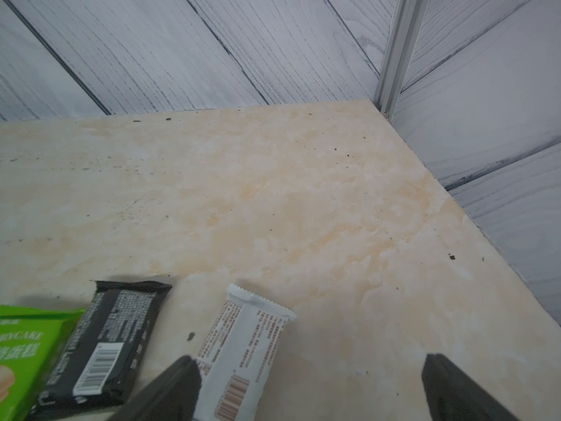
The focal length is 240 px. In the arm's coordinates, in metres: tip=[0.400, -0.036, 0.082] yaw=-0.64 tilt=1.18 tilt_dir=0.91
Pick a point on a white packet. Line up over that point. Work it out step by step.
White packet: pixel (234, 358)
Spot straight below the gripper: (306, 386)
Gap right in the picture ≈ -0.046 m
Gap up in the picture ≈ 0.011 m
Picture right, in the arm's axes = (cos(yaw), sin(yaw)) = (cos(-0.64), sin(-0.64)) = (0.802, -0.597)
Picture up, in the arm's axes = (-sin(yaw), cos(yaw)) = (0.597, 0.802)
Move = gap right × picture right + gap up × picture up = -0.046 × (0.802, -0.597) + 0.011 × (0.597, 0.802) = (-0.030, 0.036) m
New position = tip + move = (0.400, -0.036) + (-0.030, 0.036) = (0.370, 0.000) m
Length of the move = √((-0.030)² + 0.036²) = 0.047 m
Lined up to begin with (within 0.02 m)? 0.047 ≥ 0.02, so no
